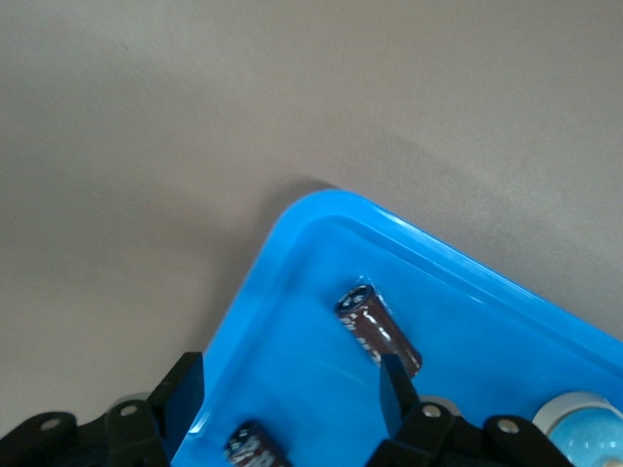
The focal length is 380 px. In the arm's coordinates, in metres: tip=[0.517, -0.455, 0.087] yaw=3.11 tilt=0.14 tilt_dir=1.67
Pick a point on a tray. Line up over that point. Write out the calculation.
Tray: at (502, 350)
Going straight down, the gripper lands at: (296, 302)
Error right in the picture ≈ 0.142 m
Error up in the picture ≈ -0.040 m
Picture right, in the arm's axes = (cos(yaw), sin(yaw)) = (cos(3.11), sin(3.11)) = (-1.000, 0.032)
Picture up, in the arm's axes = (-sin(yaw), cos(yaw)) = (-0.032, -1.000)
Move = error right * picture right + error up * picture up = 0.142 * (-1.000, 0.032) + (-0.040) * (-0.032, -1.000) = (-0.141, 0.045) m
Target = tip + move = (0.517, -0.455) + (-0.141, 0.045) = (0.376, -0.410) m
Length of the move = sqrt((-0.141)^2 + 0.045^2) = 0.148 m
Lined up already (within 0.02 m)? 0.148 >= 0.02, so no
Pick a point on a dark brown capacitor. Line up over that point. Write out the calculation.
Dark brown capacitor: at (249, 448)
Going straight down, the gripper lands at: (296, 302)
Error right in the picture ≈ -0.035 m
Error up in the picture ≈ -0.103 m
Picture right, in the arm's axes = (cos(yaw), sin(yaw)) = (cos(3.11), sin(3.11)) = (-1.000, 0.032)
Picture up, in the arm's axes = (-sin(yaw), cos(yaw)) = (-0.032, -1.000)
Move = error right * picture right + error up * picture up = -0.035 * (-1.000, 0.032) + (-0.103) * (-0.032, -1.000) = (0.038, 0.102) m
Target = tip + move = (0.517, -0.455) + (0.038, 0.102) = (0.555, -0.353) m
Length of the move = sqrt(0.038^2 + 0.102^2) = 0.109 m
Lined up already (within 0.02 m)? 0.109 >= 0.02, so no
